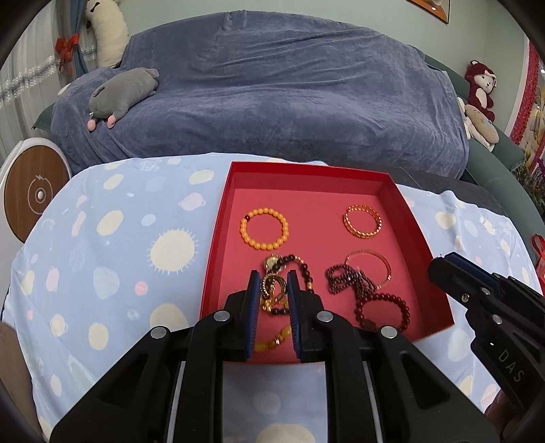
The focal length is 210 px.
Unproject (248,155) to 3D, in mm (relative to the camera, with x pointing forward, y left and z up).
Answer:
(382, 46, 125)

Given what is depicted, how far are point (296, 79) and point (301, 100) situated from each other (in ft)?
0.832

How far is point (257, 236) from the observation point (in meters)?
0.256

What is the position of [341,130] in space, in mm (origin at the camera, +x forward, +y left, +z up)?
(735, -269, 355)

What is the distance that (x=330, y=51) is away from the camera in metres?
0.851

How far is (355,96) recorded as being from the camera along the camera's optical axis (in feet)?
2.900

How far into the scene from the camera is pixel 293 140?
2.444 feet

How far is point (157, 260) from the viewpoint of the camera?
0.224 m

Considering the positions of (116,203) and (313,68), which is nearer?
(116,203)

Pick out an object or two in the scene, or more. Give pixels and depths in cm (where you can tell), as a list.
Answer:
- blue-grey cover (273, 95): 77.3 cm
- small gold hoop earring (271, 284)
- grey plush toy (122, 92): 64.0 cm
- red tray (218, 238): 20.9 cm

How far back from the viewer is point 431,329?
0.161m

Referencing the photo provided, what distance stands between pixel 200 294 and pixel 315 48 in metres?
1.253

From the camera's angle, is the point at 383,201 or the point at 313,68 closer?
the point at 383,201

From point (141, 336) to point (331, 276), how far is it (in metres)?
0.216

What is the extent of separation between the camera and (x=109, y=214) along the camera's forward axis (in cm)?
26.7

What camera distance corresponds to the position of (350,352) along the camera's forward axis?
5.7 cm

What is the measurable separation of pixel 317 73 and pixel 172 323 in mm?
1162
